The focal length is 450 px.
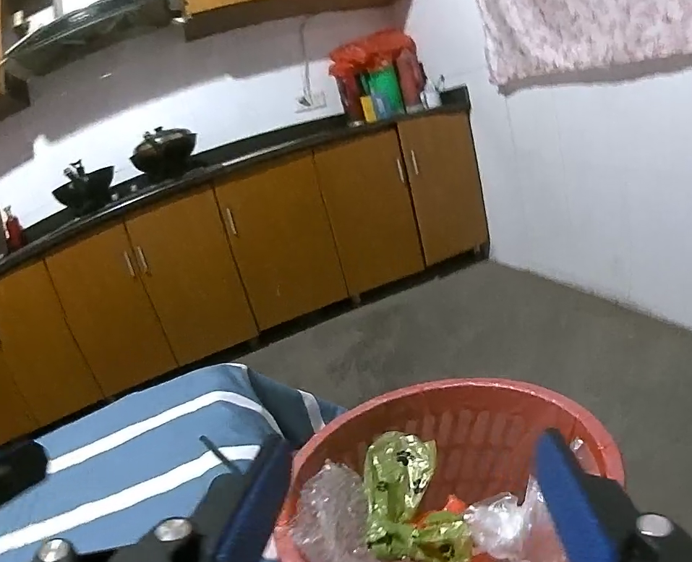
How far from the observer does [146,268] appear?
1.603 m

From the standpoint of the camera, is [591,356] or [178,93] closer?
[591,356]

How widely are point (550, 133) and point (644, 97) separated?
17.84 inches

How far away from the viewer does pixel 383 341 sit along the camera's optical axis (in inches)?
63.55

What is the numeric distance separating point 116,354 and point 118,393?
0.206m

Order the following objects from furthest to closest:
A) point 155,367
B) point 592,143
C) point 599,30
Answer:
point 155,367 → point 592,143 → point 599,30

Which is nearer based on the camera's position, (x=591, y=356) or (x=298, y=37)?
(x=591, y=356)

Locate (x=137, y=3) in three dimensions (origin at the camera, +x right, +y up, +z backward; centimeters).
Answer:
(-91.1, 116.0, -145.1)

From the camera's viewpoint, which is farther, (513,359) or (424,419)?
(513,359)

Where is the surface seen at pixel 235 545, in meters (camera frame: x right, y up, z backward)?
(-0.024, -0.051, -0.076)

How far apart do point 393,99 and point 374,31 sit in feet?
1.779

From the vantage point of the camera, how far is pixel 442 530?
27.1cm

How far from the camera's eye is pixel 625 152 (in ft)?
3.775

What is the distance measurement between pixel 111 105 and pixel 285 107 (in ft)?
2.945

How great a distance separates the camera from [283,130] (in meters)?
2.166

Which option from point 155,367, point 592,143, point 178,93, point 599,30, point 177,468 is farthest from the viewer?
point 178,93

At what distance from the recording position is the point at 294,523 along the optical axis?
299 mm

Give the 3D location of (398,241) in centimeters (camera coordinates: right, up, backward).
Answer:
(22.3, 17.0, -191.8)

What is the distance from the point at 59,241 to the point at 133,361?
22.38 inches

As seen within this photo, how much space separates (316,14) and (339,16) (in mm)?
128

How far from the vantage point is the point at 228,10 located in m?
1.688

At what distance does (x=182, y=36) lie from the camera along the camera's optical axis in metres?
1.893

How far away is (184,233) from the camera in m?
1.625
